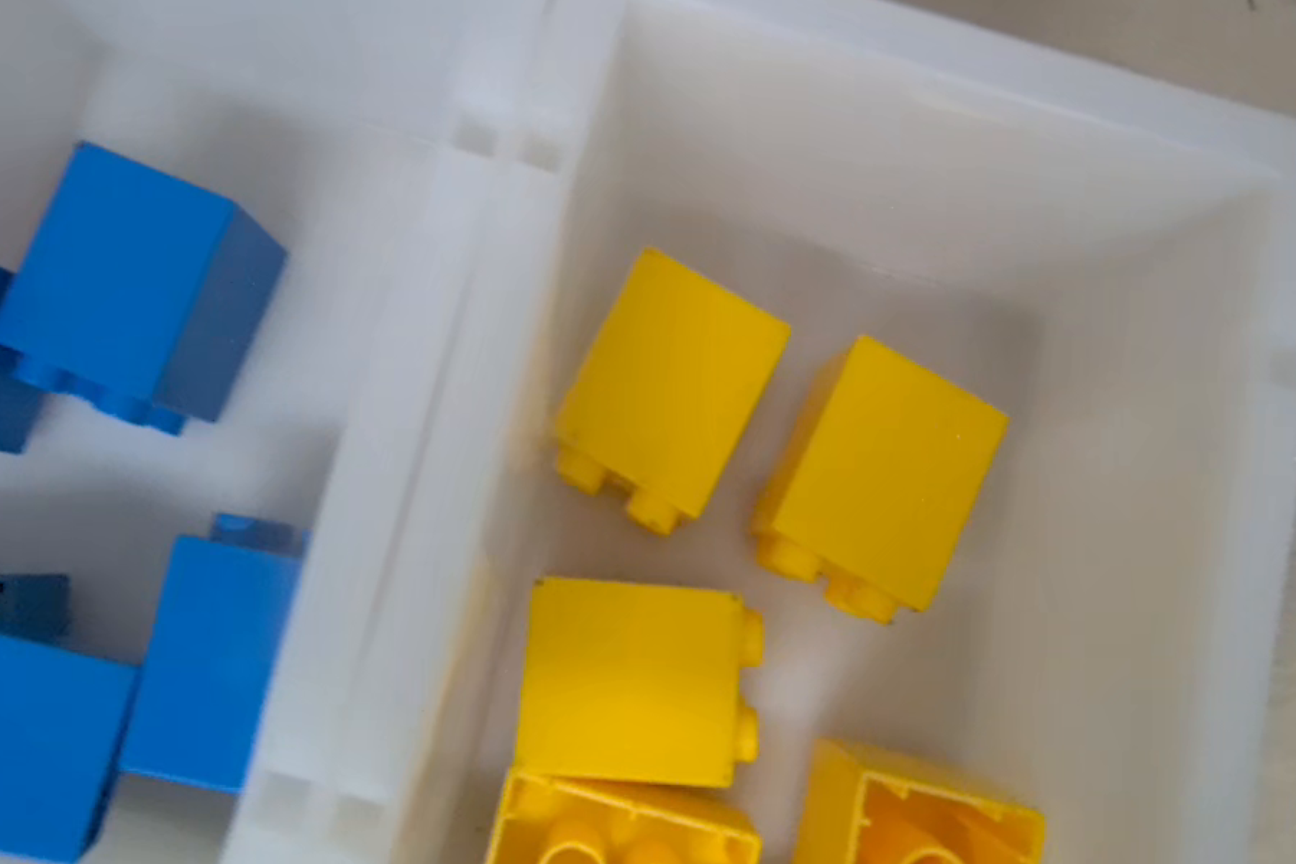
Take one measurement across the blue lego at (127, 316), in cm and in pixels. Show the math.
Real size ≈ 4.2 cm
Edge pixels: (91, 402), (185, 181)
Apparent size = √((185 − 91)² + (402 − 181)²) = 240 px
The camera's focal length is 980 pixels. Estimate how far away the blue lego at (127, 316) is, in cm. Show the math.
Depth = focal length × real size / apparent size = 980 × 4.2 / 240 = 17.1 cm
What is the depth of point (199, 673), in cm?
17.0
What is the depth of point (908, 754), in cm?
20.4
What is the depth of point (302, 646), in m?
0.13
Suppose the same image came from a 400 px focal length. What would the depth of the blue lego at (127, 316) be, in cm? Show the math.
Depth = focal length × real size / apparent size = 400 × 4.2 / 240 = 7.0 cm
